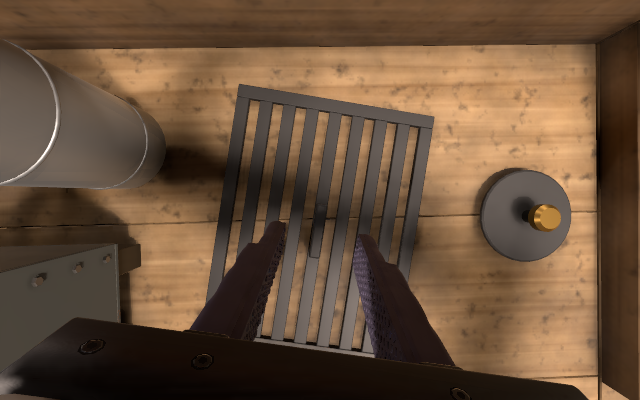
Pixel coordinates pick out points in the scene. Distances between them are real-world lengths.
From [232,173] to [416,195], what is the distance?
17.6 centimetres

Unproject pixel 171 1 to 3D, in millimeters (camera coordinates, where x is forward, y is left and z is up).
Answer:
(211, 108, 144)

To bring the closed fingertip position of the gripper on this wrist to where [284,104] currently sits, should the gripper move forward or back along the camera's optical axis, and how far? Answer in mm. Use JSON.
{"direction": "forward", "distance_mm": 66}

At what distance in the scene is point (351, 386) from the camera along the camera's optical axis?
0.209 feet

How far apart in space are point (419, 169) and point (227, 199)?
184 millimetres

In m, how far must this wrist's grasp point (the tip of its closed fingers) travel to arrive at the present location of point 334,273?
0.082

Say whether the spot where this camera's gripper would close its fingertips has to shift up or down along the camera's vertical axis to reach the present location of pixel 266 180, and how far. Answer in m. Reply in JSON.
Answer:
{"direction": "up", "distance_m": 0.050}

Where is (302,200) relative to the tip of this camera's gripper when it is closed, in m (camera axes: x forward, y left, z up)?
(0.068, 0.016, 0.030)

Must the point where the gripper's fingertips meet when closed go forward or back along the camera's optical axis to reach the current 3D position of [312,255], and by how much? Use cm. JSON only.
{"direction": "forward", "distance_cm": 4.7}

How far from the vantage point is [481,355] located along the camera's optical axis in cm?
29.0

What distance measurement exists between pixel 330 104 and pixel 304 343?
8.99 inches

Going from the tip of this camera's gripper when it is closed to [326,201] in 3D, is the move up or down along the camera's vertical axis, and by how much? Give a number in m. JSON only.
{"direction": "up", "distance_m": 0.030}

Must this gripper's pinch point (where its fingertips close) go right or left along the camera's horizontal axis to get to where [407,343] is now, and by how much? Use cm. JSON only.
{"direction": "right", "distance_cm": 3.0}

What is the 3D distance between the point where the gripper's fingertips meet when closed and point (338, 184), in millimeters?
91

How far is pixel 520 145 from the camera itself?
0.287m

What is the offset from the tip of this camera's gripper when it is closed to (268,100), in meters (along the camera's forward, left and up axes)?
(0.066, 0.048, 0.124)

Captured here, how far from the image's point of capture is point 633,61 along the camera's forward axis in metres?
0.257

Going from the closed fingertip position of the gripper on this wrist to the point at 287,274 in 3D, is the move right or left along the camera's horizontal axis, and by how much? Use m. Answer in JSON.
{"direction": "left", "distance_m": 0.031}

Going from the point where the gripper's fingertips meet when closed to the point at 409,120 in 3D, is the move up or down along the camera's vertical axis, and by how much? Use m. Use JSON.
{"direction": "up", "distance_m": 0.107}

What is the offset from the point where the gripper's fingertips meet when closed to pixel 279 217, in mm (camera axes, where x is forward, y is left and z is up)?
(75, 39, 14)
